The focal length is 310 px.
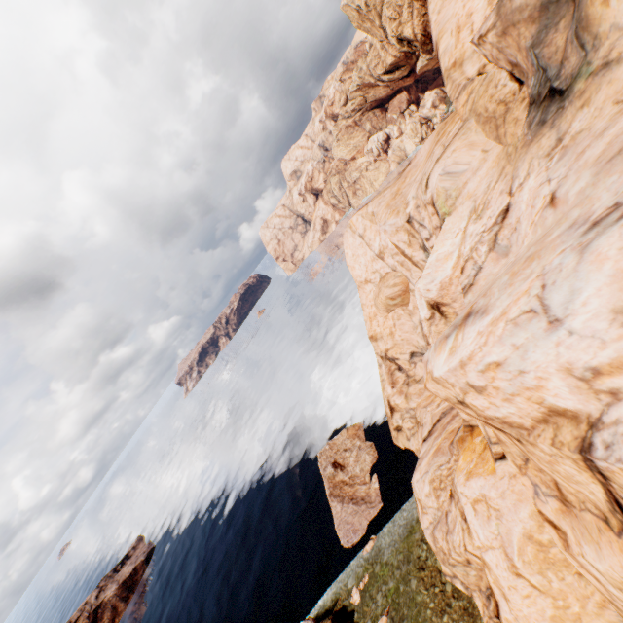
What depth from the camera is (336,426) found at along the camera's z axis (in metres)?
47.4

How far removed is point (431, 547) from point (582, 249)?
2384 centimetres

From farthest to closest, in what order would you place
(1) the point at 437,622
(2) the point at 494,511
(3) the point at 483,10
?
(1) the point at 437,622 > (3) the point at 483,10 > (2) the point at 494,511

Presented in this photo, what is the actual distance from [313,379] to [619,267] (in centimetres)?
6104

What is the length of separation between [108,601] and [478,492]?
318 ft

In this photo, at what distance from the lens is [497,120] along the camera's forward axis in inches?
571

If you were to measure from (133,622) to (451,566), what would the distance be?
78833 mm

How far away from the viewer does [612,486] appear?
18.7 feet

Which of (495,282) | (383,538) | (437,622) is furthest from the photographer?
(383,538)

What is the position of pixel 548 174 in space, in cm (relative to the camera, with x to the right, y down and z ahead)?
(762, -440, 1002)

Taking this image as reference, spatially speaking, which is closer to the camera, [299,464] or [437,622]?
[437,622]

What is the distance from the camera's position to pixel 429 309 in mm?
15539

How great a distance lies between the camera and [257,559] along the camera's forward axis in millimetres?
43438

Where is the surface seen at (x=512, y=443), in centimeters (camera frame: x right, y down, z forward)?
(612, 401, 948)

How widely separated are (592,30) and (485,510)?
19.3 metres

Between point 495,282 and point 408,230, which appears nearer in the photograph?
point 495,282

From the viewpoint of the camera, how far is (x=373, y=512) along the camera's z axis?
3241 centimetres

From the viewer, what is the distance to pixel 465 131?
656 inches

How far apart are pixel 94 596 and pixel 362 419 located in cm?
8367

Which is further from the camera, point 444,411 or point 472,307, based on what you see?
point 444,411

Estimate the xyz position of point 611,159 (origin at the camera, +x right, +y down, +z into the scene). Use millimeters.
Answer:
(7023, -3563, 7285)

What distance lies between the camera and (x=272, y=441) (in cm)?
6244

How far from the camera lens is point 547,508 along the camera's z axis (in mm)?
9164
